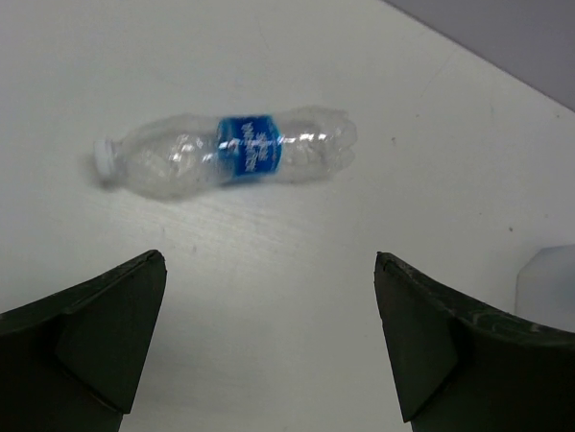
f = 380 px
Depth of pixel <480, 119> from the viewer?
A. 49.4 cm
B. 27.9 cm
A.
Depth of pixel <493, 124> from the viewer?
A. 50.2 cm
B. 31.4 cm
A.
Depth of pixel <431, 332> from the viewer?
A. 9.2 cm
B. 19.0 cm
A.
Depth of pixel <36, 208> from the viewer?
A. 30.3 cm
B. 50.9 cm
A.
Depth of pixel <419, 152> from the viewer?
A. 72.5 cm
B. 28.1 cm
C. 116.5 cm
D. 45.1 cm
D.
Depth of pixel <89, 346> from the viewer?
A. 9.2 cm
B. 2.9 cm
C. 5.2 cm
A.
